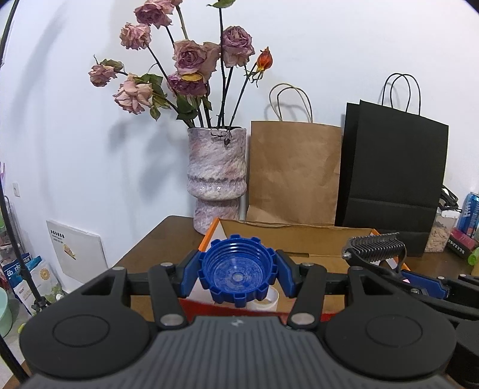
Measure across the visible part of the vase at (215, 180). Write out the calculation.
True span: about 12.4 cm
Endpoints: (187, 180), (245, 181)
Apparent span = sqrt((245 - 187)^2 + (181 - 180)^2) = 58 px
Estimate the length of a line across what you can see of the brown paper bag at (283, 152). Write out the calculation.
True span: about 20.3 cm
Endpoints: (249, 151), (340, 156)
Apparent span = sqrt((340 - 249)^2 + (156 - 151)^2) = 91 px
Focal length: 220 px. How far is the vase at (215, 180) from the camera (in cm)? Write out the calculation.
Depth = focal length * true span / apparent span = 220 * 12.4 / 58 = 47.0 cm
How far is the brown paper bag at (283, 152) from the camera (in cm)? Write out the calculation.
Depth = focal length * true span / apparent span = 220 * 20.3 / 91 = 49.1 cm
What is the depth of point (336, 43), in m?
0.403
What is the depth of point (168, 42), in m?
0.471
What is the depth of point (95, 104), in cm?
56.8
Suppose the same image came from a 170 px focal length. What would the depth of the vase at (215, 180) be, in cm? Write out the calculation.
Depth = focal length * true span / apparent span = 170 * 12.4 / 58 = 36.3 cm
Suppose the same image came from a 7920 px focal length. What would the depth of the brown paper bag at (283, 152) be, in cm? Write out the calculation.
Depth = focal length * true span / apparent span = 7920 * 20.3 / 91 = 1766.8 cm
